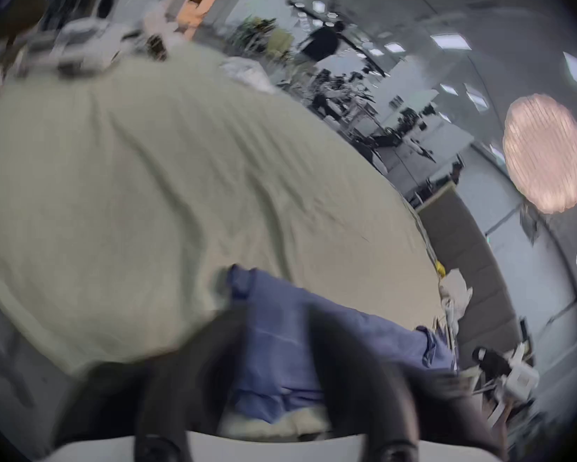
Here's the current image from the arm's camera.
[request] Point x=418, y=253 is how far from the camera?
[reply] Somewhere near 78.9 centimetres.
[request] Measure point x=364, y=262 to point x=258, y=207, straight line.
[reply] Somewhere around 25.1 centimetres.
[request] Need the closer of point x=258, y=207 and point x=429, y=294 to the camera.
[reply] Point x=258, y=207, I think.
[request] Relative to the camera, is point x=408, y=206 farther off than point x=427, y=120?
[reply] No
